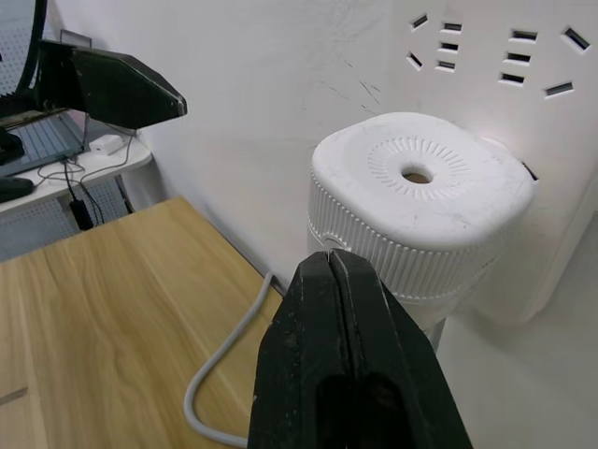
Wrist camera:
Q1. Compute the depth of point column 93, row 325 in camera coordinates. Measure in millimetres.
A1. 438 millimetres

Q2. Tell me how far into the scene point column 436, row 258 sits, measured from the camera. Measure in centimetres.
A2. 8.9 centimetres

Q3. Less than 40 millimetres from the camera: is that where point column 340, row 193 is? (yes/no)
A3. No

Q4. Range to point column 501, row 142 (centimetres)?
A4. 12.3 centimetres

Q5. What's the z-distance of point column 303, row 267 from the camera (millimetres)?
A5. 84 millimetres

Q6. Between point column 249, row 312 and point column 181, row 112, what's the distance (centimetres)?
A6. 31.6 centimetres

